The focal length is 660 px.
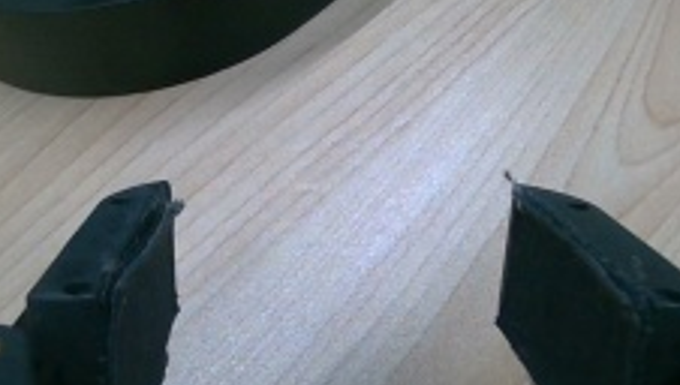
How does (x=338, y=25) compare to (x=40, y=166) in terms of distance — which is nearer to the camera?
(x=40, y=166)

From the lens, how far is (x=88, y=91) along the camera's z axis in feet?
0.594

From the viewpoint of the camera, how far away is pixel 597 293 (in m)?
0.078

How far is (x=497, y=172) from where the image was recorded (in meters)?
0.158

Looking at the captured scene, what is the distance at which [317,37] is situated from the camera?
0.190 meters

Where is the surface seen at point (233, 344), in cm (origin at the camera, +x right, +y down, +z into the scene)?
(-2.3, 3.2, 13.7)

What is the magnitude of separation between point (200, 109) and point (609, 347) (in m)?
0.129

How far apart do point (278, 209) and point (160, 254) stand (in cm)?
6.9

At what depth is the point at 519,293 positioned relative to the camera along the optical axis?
0.097 metres

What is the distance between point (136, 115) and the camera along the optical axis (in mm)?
178

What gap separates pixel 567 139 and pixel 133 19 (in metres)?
0.111

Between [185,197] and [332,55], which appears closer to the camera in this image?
[185,197]

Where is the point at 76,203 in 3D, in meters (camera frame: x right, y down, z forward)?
(-0.068, 0.003, 0.162)

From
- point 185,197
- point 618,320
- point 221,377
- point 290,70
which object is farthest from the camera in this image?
point 290,70

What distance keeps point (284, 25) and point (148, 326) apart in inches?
4.88

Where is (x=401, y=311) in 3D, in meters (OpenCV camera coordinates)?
(0.013, 0.025, 0.139)

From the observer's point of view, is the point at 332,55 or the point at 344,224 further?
the point at 332,55

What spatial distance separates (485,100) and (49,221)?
11.5cm

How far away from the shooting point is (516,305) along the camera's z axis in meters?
0.097

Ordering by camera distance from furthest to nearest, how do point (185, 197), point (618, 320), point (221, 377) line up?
point (185, 197), point (221, 377), point (618, 320)

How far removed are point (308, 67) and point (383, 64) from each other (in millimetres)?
21

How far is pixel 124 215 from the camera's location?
86mm

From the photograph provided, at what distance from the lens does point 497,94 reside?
0.172 metres
